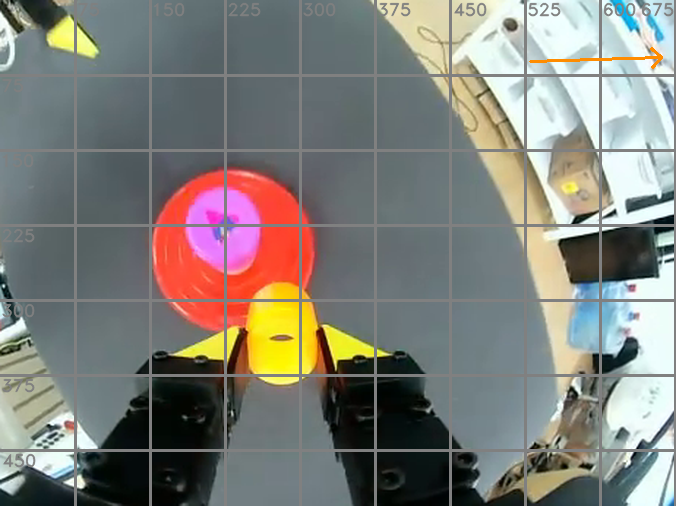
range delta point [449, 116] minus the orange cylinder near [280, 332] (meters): 0.318
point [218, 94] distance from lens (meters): 0.315
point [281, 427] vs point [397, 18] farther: point [397, 18]
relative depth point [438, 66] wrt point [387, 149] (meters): 0.951
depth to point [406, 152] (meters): 0.386
